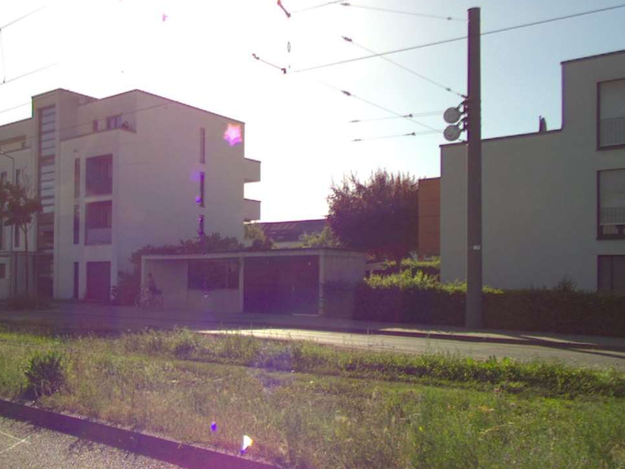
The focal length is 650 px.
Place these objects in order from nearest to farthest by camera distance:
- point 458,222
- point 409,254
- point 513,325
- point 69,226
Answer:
point 513,325
point 458,222
point 409,254
point 69,226

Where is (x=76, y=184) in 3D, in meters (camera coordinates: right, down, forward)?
(-14.48, -3.05, 38.55)

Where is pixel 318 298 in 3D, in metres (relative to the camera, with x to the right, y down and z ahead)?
(0.16, 2.37, 25.06)

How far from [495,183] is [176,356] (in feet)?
56.5

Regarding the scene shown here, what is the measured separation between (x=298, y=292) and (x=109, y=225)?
1789 centimetres

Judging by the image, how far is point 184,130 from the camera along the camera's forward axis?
136 ft

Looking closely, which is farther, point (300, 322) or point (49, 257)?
point (49, 257)

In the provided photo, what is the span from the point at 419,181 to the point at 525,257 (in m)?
9.79

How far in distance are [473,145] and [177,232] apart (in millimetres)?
23111

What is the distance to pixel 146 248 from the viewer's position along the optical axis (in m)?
34.3

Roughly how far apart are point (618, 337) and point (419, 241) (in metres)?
9.78

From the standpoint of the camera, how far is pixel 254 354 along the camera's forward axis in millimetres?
11227

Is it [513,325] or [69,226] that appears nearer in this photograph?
[513,325]

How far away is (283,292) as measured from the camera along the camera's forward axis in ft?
85.7

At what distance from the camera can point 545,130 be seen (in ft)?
96.5

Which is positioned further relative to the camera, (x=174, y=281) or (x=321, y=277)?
(x=174, y=281)

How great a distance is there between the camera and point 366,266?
2743 cm

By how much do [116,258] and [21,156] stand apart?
11979 mm

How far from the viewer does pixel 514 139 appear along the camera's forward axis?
2548 cm

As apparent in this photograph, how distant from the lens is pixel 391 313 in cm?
2328

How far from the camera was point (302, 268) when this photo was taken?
83.8ft

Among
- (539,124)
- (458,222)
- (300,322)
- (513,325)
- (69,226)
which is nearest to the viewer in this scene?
(513,325)

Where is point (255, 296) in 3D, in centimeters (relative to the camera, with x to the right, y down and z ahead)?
(-237, 250, 2684)
